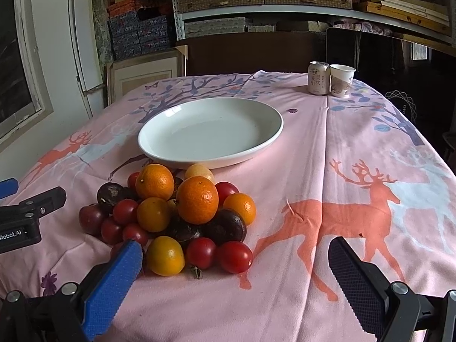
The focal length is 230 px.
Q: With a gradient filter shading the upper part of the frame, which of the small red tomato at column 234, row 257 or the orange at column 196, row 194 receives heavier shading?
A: The orange.
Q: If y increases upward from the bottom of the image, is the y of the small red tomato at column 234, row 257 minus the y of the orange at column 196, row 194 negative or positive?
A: Negative.
